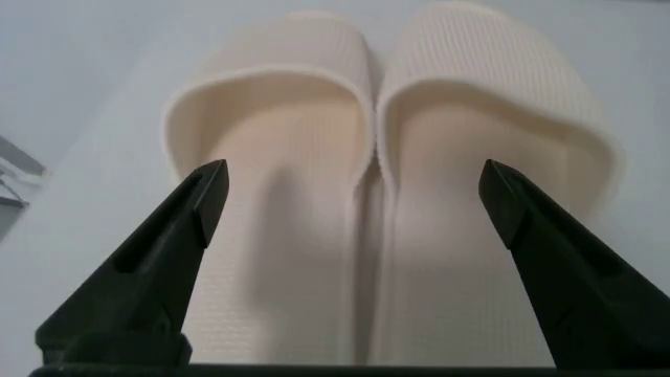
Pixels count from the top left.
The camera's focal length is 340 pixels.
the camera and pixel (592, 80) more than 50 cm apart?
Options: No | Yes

No

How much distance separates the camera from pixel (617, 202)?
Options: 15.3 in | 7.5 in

7.5 in

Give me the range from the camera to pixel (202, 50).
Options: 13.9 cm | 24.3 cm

24.3 cm

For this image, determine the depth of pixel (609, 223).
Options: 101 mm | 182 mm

182 mm

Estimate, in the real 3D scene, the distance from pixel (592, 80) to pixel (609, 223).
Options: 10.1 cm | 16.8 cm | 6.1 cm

10.1 cm

